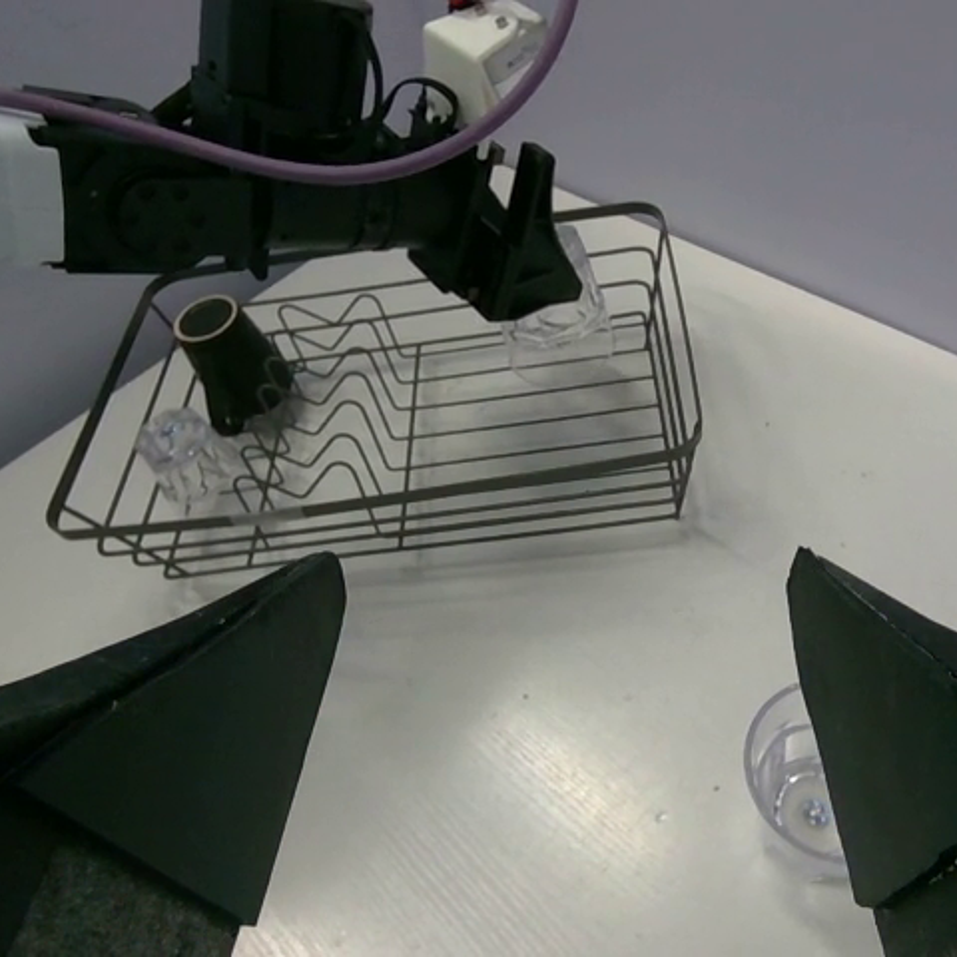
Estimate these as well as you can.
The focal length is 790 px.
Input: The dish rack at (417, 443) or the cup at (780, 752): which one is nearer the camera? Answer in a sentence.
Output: It's the cup.
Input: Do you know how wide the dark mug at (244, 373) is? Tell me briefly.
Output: Maybe 0.06 m.
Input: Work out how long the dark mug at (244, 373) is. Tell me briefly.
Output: About 0.10 m.
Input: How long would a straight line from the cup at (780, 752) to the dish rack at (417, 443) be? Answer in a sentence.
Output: They're about 0.35 m apart.
